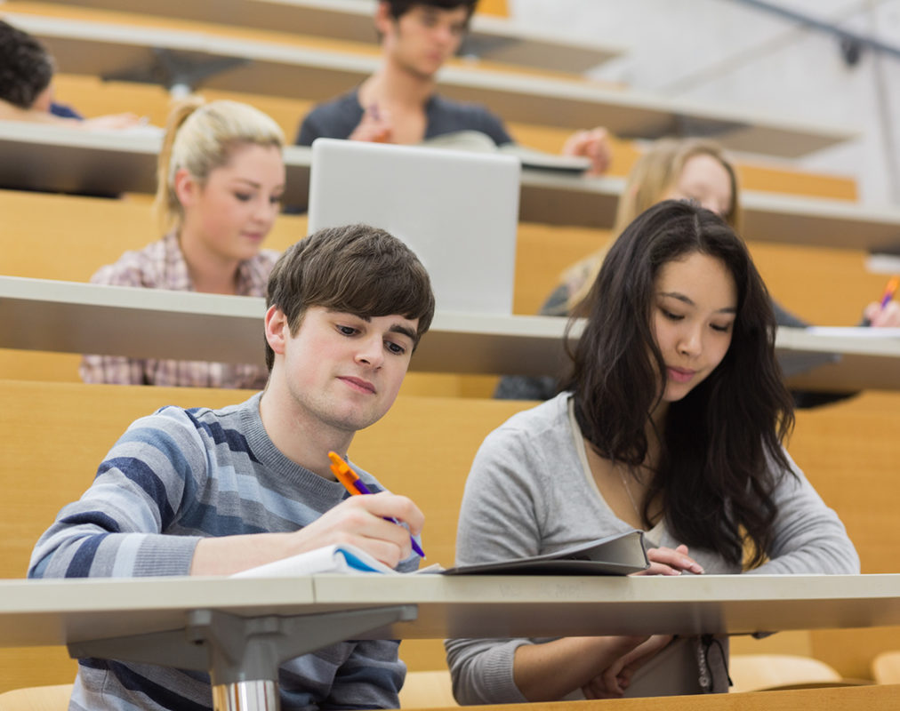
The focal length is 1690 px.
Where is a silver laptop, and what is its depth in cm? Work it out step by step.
Location: (428, 212)
Opposite edges: (312, 149), (514, 259)
Size in the image = sqrt((514 - 312)**2 + (259 - 149)**2) = 230 px
Actual size ~ 39.6 cm
Distance from the camera = focal length * actual size / size in the image = 1690 * 39.6 / 230 = 291.0 cm
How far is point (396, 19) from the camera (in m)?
4.32
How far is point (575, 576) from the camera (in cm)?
182.0
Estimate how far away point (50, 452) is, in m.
2.62
